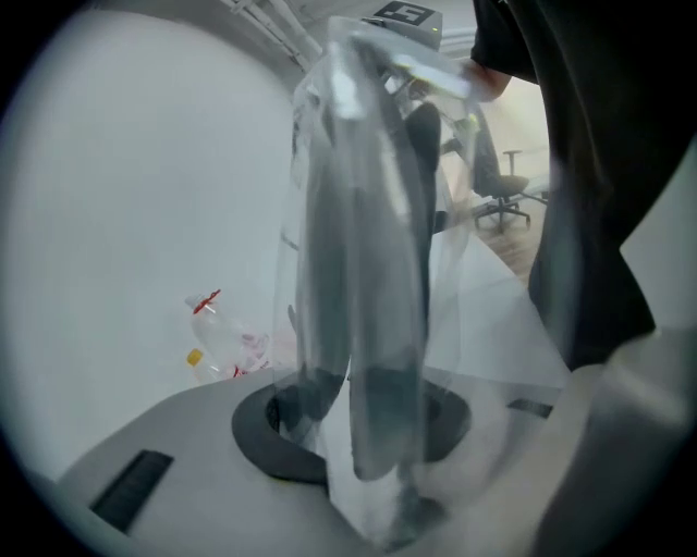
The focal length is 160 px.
the spot at pixel (256, 299) z-depth - 37.3 cm
viewer distance to the spot at pixel (240, 208) - 39.6 cm
depth at the spot at pixel (221, 287) - 29.9 cm
range the spot at pixel (256, 299) to the spot at pixel (257, 350) - 13.1 cm
the spot at pixel (469, 304) distance to camera - 30.4 cm
the spot at pixel (481, 259) or the spot at pixel (257, 350) nearer camera - The spot at pixel (257, 350)
the spot at pixel (218, 308) camera range - 27.4 cm
straight-line distance the spot at pixel (221, 287) to the spot at pixel (240, 208) - 24.3 cm
